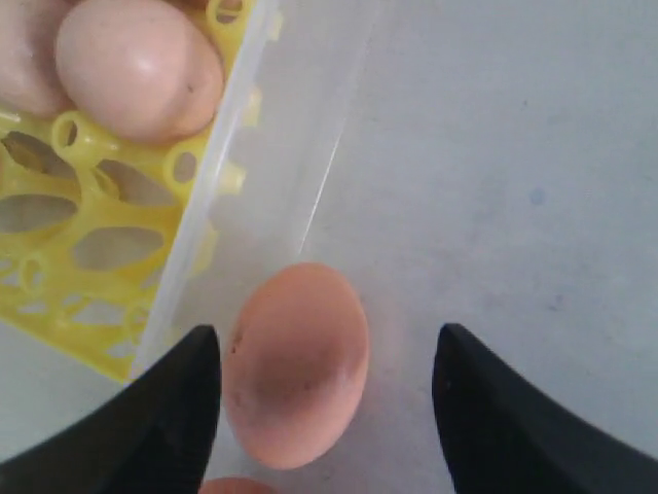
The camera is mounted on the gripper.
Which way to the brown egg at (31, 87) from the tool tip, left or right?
Left.

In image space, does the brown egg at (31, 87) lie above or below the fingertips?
Above.

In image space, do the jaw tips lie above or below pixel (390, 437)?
Above.

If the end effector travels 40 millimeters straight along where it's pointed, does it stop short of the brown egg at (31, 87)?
Yes.

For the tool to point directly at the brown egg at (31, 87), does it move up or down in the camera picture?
Up.

